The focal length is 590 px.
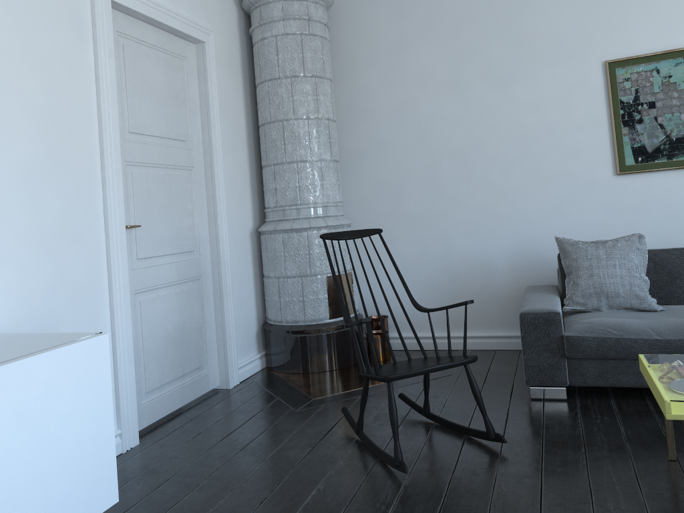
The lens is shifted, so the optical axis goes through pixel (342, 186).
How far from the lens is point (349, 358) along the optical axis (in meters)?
4.24

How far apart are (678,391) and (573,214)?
6.83 metres

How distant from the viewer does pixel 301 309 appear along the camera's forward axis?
4.19 meters

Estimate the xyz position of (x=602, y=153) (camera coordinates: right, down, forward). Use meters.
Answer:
(1.85, -0.23, 4.18)

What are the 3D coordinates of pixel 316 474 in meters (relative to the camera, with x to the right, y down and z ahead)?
(-0.11, 1.23, 2.51)

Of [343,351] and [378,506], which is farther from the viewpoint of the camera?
[343,351]

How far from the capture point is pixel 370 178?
4744 mm

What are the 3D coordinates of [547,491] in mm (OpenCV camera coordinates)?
(770, 1143, 2205)

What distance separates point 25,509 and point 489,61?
3.89 m

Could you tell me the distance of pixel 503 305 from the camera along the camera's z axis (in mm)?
4380

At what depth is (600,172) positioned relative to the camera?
4.18 metres

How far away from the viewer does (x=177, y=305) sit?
359cm

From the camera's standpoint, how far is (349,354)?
425 cm

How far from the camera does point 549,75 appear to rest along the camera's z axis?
431 centimetres

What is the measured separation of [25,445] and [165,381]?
65.2 inches

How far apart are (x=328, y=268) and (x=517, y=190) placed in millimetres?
1509

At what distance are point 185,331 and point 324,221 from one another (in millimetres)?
1229

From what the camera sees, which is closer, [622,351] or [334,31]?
[622,351]

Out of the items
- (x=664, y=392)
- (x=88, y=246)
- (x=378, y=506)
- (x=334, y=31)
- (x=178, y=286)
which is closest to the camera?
(x=378, y=506)

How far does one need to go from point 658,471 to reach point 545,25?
307 centimetres

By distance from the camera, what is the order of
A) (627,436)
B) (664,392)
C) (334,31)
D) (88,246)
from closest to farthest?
(627,436) < (88,246) < (334,31) < (664,392)

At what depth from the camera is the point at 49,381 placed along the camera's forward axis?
1.91 meters

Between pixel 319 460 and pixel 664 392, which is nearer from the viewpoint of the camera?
pixel 319 460
